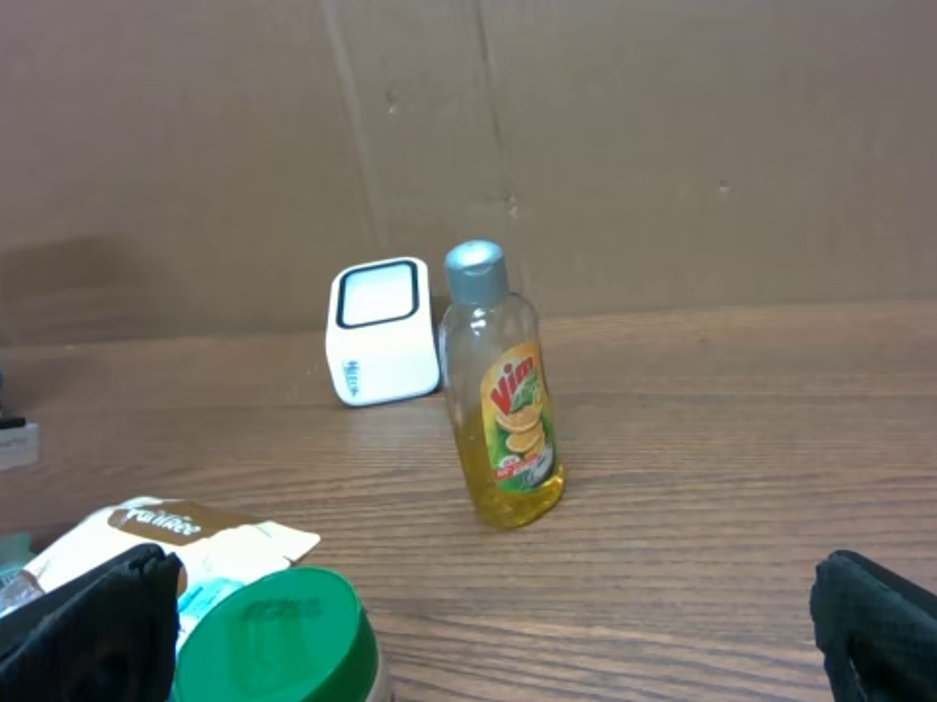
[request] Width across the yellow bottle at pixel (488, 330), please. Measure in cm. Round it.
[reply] 6 cm.
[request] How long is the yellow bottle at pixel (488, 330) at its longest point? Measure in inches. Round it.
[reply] 7 in.
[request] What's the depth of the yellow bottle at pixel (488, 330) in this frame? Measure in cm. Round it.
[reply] 33 cm.
